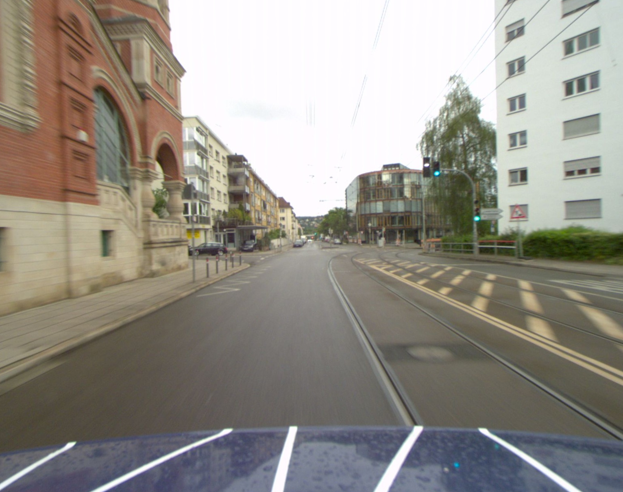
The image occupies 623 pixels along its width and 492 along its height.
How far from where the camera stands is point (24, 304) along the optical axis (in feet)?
27.1

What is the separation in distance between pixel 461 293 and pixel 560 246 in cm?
1178

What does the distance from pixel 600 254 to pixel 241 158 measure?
50939mm

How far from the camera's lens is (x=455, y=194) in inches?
1431

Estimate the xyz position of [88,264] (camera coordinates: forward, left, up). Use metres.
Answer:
(10.56, 6.59, -0.53)

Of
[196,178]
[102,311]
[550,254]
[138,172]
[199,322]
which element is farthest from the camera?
[196,178]

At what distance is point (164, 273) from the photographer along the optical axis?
16.0 metres

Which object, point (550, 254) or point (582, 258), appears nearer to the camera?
point (582, 258)

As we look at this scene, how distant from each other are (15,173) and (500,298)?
12.2 m

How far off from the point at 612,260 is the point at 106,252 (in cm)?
2014

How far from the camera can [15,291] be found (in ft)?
26.3

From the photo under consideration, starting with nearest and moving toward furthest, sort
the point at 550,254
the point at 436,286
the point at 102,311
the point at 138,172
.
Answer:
1. the point at 102,311
2. the point at 436,286
3. the point at 138,172
4. the point at 550,254

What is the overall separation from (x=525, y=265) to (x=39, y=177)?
2036cm

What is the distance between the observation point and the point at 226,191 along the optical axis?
2149 inches

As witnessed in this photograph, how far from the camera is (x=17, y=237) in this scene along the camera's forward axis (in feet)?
26.6

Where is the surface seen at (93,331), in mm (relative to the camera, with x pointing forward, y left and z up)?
(6878, 4187, -1633)

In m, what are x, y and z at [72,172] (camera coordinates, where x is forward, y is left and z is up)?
(10.11, 6.80, 2.08)

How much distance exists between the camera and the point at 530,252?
21.8 m

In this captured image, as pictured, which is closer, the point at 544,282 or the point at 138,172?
the point at 544,282

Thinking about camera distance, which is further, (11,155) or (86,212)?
(86,212)

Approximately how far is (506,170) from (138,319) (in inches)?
1165

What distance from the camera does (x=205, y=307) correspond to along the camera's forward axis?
9.58 meters

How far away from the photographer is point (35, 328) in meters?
7.24
